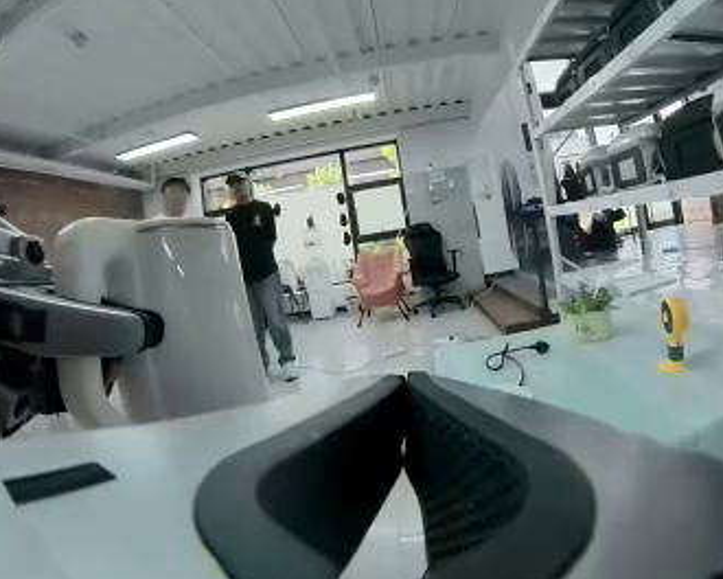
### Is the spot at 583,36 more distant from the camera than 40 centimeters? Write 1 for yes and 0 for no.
1

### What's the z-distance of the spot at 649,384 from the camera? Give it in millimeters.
504 millimeters from the camera.

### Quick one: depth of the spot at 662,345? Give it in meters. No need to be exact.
Looks like 0.61 meters.

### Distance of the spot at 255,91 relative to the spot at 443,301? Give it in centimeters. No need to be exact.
Around 336 centimeters, point to point.

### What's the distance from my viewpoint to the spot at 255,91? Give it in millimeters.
That's 3033 millimeters.

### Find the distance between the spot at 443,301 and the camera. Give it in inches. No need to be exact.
I'd say 168 inches.

